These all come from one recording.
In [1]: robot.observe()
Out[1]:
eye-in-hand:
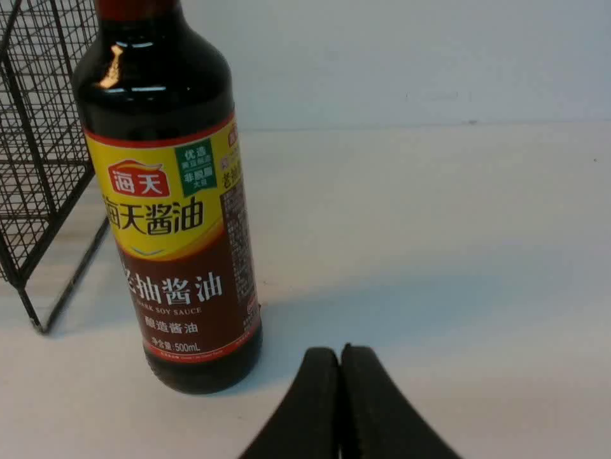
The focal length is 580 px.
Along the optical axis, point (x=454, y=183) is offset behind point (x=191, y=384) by 205 millimetres.
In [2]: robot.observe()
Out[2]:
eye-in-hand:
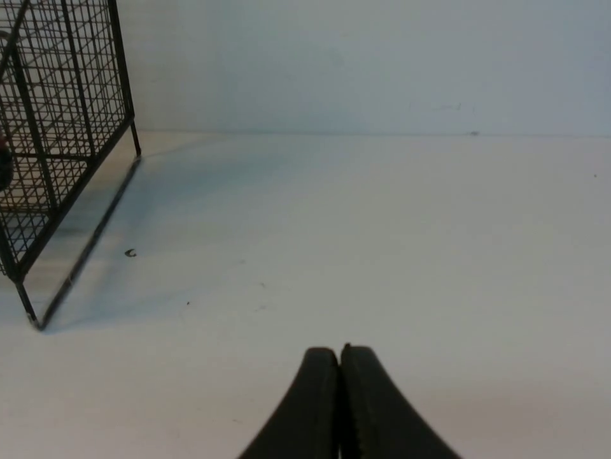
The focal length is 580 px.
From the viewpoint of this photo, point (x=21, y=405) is 301 millimetres away.
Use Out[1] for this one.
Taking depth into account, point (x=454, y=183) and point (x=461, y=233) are 81 millimetres apart.
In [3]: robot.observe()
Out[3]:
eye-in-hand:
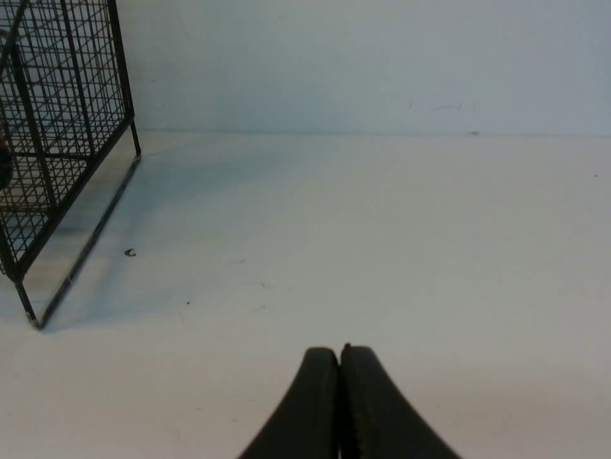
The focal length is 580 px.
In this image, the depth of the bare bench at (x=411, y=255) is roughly 422 millimetres.
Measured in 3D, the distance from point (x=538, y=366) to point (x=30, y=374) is 292 millimetres.
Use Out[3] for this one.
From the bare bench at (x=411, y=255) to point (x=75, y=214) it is 264 millimetres.
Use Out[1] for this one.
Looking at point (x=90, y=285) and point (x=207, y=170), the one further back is point (x=90, y=285).
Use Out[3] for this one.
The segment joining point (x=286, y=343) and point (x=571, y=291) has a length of 198 millimetres.
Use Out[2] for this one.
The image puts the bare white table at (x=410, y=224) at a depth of 461 millimetres.
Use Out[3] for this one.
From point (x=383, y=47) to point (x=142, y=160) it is 256 millimetres.
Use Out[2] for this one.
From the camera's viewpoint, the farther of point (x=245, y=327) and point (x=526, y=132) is point (x=526, y=132).
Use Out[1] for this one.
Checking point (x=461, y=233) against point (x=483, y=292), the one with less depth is point (x=483, y=292).
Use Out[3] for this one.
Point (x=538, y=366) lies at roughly 109 millimetres from the camera.
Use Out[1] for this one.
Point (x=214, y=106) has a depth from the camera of 217 millimetres.
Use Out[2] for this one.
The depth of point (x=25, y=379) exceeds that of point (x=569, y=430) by 230 millimetres.
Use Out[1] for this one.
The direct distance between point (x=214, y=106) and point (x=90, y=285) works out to 223 millimetres.
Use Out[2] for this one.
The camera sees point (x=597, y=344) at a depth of 347 millimetres.
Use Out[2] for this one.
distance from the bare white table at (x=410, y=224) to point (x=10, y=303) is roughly 291 millimetres
